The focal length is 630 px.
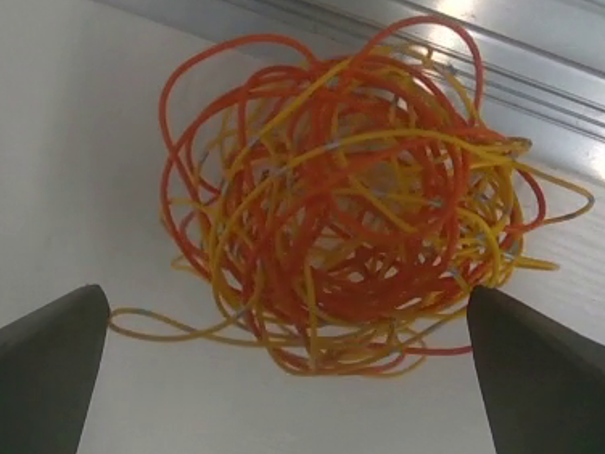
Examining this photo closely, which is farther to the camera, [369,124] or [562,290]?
[562,290]

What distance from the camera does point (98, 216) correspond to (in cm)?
21.8

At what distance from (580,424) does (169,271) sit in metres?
0.15

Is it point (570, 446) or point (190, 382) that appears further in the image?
point (190, 382)

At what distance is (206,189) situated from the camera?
0.20 meters

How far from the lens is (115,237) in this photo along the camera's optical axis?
219mm

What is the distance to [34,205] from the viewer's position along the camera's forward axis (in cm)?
21.9

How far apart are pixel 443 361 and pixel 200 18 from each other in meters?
0.14

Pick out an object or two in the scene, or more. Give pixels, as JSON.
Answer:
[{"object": "cables", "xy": [343, 203]}]

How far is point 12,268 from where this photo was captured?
22.5 centimetres

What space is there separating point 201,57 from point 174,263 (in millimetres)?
68

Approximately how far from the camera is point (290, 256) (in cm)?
17.4

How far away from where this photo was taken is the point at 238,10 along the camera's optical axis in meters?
0.20

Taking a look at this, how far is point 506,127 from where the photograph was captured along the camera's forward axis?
0.20 m

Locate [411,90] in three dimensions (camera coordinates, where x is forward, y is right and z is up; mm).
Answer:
(175, 30, 38)

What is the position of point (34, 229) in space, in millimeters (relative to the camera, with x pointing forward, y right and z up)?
(221, -96, -1)

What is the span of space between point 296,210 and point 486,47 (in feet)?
0.27

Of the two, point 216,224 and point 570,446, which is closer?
point 570,446
